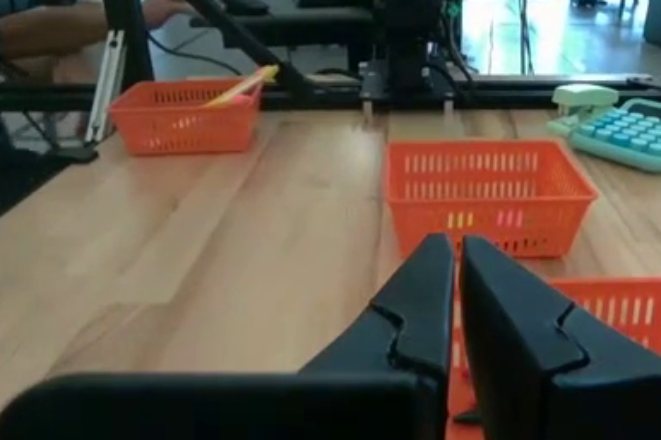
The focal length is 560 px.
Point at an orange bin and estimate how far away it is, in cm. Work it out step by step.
Position in the image: (166, 124)
Edges: (114, 120), (257, 114)
Apparent size = sqrt((257 - 114)^2 + (120 - 114)^2) = 143 px
Real size: about 14.7 cm
Depth = focal length * real size / apparent size = 560 * 14.7 / 143 = 57.6 cm
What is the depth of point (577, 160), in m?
0.593
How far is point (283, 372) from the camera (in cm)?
31.4
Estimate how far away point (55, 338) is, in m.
0.337
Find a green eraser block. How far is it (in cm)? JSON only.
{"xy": [574, 96], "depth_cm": 65.5}
